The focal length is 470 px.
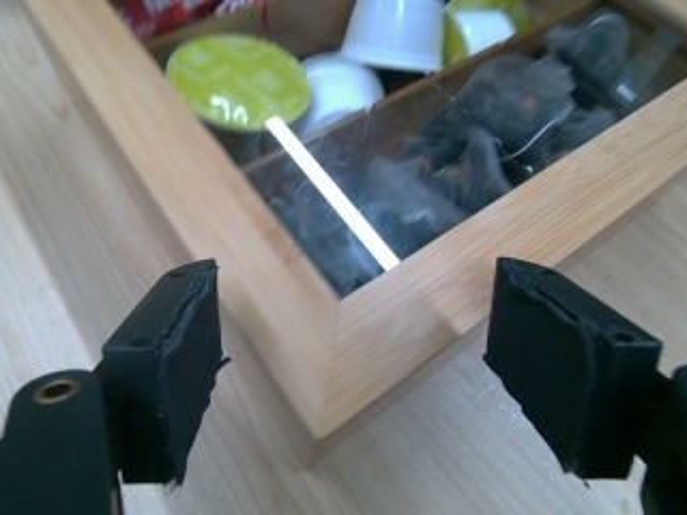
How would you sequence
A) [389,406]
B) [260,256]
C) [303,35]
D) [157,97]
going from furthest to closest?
[303,35] > [389,406] > [157,97] > [260,256]

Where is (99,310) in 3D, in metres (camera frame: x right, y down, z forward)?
(-0.104, 0.023, 0.193)

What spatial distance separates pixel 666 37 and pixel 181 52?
0.664ft

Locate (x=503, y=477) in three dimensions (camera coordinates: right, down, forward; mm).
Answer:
(61, 84, 182)

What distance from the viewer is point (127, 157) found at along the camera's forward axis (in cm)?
12.7

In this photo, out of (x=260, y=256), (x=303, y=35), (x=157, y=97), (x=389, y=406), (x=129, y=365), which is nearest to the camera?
(x=129, y=365)

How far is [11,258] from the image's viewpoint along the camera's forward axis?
0.199 metres

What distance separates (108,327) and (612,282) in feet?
0.757

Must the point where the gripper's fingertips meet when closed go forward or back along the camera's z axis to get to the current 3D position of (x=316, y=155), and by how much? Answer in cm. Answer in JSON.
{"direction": "forward", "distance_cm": 5.0}

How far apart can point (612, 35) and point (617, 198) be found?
0.087 meters

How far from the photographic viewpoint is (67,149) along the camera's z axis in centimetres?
23.0

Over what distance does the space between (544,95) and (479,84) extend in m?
0.024

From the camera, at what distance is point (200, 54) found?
0.558 feet

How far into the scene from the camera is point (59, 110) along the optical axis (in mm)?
241

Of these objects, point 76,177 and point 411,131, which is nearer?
point 411,131

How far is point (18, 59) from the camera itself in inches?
10.10

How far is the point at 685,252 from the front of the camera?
9.53 inches

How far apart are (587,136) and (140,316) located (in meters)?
0.175

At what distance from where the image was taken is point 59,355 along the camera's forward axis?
0.598 ft

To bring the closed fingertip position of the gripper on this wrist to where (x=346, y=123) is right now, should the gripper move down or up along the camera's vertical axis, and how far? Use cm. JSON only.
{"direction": "up", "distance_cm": 5.5}

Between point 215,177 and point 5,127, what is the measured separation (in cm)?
18.3

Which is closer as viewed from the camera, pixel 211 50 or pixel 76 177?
pixel 211 50

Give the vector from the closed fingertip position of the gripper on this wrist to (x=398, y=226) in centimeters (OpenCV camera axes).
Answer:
(1.6, -1.9, 4.5)

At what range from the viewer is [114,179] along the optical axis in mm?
224

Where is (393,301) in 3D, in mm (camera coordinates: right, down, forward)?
(12, 10, 110)

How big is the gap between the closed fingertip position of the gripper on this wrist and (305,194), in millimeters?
53

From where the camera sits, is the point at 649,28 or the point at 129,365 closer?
the point at 129,365
